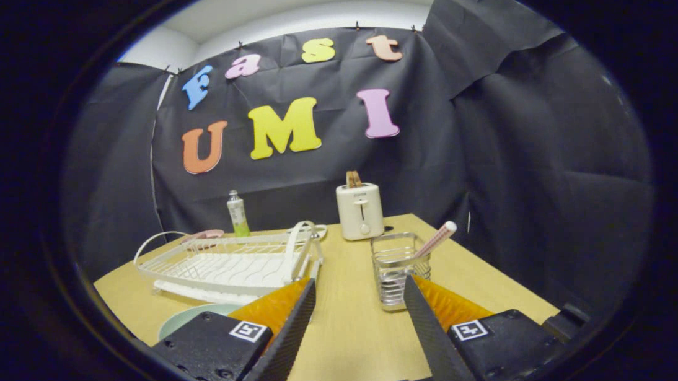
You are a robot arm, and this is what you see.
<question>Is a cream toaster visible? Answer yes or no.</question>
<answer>Yes</answer>
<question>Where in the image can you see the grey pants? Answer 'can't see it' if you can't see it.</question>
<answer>can't see it</answer>
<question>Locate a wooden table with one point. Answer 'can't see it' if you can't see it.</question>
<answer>column 349, row 339</answer>
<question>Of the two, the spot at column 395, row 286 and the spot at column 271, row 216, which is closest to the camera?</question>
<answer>The spot at column 395, row 286</answer>
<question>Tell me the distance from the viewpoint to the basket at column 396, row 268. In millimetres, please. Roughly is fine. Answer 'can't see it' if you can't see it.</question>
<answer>~208 millimetres</answer>
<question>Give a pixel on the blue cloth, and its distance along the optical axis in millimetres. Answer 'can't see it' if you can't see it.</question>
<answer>can't see it</answer>
